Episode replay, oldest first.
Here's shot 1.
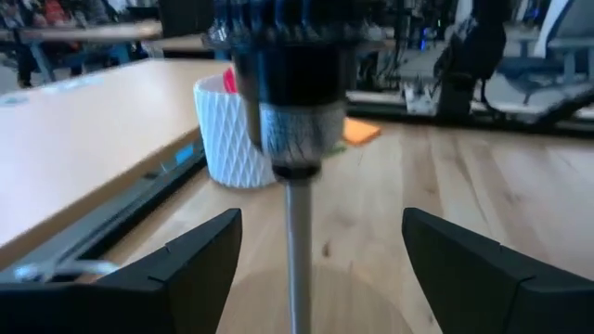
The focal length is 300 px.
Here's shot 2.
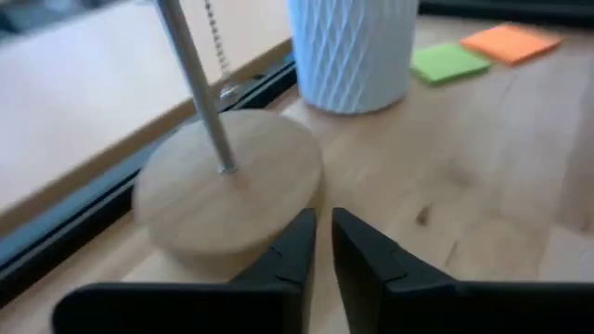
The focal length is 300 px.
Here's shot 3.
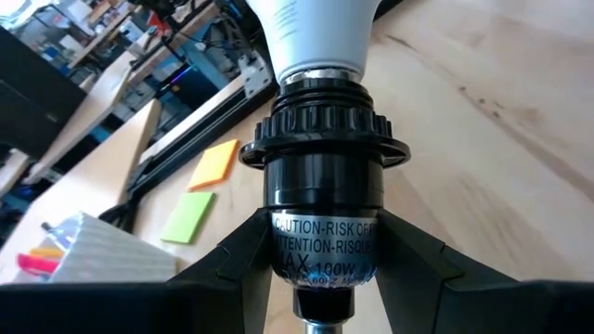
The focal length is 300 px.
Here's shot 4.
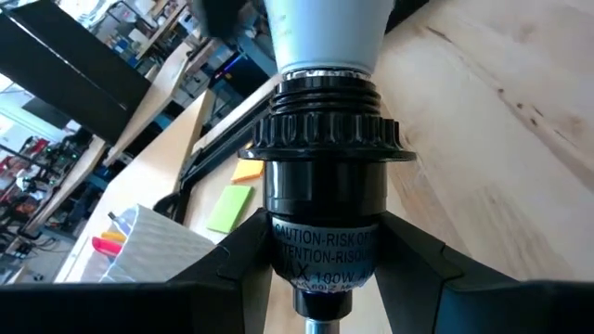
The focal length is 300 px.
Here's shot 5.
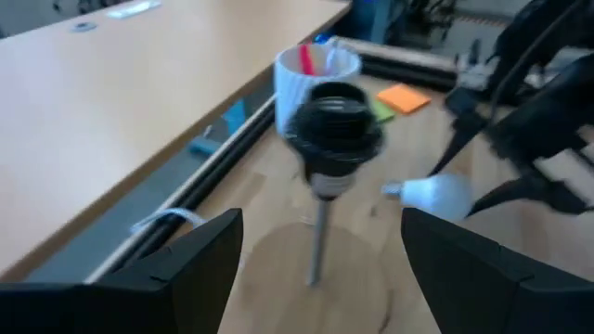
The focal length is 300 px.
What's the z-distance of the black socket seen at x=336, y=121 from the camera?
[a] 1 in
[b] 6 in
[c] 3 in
b
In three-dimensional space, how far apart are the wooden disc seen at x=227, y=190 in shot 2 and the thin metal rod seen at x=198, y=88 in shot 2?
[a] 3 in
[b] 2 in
a
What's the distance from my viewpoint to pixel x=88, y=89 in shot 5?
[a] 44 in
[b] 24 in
b
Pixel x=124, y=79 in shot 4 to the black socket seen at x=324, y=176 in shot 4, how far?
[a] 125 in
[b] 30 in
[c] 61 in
a
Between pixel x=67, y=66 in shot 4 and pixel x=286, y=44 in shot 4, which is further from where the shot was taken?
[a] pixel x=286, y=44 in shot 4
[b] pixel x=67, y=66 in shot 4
b
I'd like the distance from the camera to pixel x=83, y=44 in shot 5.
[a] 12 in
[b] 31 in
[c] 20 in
b
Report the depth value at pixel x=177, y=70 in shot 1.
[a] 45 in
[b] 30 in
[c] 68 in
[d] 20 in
a
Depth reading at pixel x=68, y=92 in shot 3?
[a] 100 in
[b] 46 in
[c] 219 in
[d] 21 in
a
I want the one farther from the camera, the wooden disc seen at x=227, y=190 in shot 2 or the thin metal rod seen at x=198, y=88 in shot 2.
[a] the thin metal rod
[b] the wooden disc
b
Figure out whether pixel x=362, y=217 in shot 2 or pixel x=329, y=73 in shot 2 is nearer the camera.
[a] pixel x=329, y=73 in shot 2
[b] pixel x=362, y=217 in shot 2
b
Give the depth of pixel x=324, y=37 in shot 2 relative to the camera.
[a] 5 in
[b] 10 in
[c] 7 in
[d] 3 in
b
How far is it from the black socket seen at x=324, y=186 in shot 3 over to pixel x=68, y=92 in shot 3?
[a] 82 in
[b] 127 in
b
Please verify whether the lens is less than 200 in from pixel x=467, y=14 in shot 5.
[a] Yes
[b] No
a
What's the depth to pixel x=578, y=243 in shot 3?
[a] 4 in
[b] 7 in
b
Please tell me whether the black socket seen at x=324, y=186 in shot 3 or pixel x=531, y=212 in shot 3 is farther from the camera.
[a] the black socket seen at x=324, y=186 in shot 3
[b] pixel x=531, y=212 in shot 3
b
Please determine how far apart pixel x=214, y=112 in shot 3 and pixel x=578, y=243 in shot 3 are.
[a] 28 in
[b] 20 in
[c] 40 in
b
